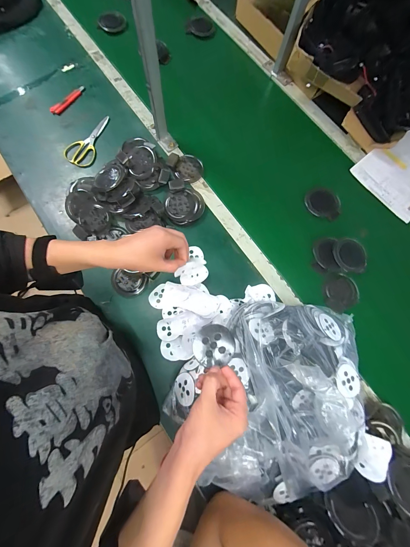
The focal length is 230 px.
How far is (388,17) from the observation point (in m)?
0.589

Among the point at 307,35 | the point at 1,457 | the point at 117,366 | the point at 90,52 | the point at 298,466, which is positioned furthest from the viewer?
the point at 90,52

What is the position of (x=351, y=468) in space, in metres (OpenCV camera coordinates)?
(0.288, 0.382, 0.515)

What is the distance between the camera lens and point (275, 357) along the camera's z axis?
492 millimetres

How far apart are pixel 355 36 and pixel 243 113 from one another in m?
0.353

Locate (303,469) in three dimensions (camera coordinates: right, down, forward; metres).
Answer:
(0.184, 0.371, 0.491)

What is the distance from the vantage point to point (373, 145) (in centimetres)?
68.1

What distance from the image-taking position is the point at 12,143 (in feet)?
2.056

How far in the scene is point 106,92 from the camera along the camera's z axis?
27.04 inches

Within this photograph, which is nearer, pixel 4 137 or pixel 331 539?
pixel 331 539

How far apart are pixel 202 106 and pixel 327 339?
84.2 cm

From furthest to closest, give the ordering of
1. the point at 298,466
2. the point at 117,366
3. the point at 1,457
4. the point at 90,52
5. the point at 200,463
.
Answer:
the point at 90,52
the point at 298,466
the point at 117,366
the point at 200,463
the point at 1,457

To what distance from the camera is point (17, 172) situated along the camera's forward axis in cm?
60.7

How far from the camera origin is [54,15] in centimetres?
69.4

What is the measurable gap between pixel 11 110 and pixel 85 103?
21.6 centimetres

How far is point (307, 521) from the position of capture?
515 mm

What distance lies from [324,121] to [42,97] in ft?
2.881

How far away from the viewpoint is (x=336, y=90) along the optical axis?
24.33 inches

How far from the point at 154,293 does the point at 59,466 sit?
394mm

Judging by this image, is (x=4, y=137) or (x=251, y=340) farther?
(x=4, y=137)

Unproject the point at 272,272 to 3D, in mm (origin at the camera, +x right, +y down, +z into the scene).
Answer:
(169, -6, 611)

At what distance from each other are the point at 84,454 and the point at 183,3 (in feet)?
3.905

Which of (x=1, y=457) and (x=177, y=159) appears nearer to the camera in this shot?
(x=1, y=457)
